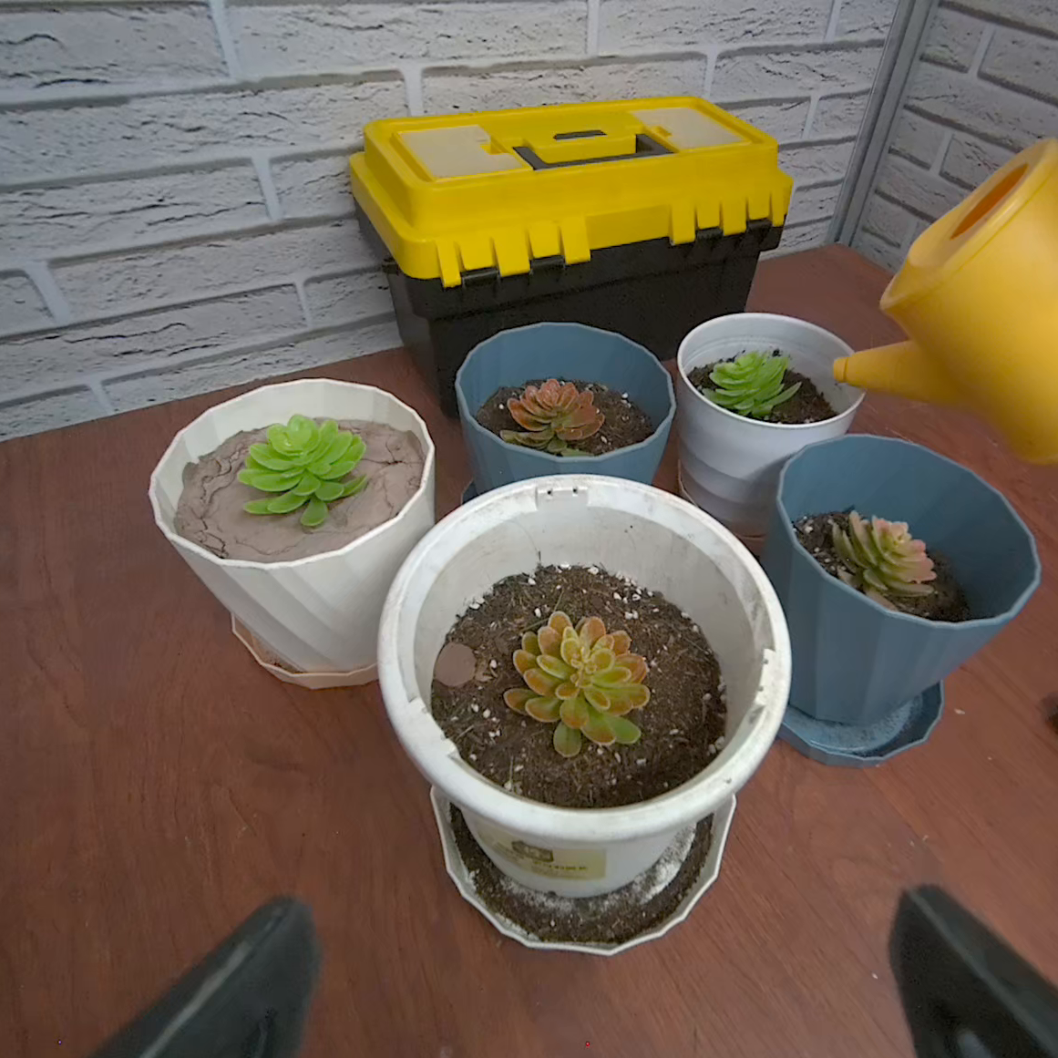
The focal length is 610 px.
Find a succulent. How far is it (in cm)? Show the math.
Location: (582, 673)
Opposite edges: (563, 754), (594, 617)
Size in pixels = √((594 − 563)² + (754 − 617)²) = 140 px
True size ≈ 6.2 cm
Distance from the camera = focal length × true size / size in pixels = 610 × 6.2 / 140 = 27.0 cm
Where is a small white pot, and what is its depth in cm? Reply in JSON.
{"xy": [303, 605], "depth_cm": 30.5}
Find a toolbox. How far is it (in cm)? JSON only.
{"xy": [600, 214], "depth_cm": 48.2}
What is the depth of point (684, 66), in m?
0.641
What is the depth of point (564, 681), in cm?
27.2
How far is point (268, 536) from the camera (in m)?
0.318
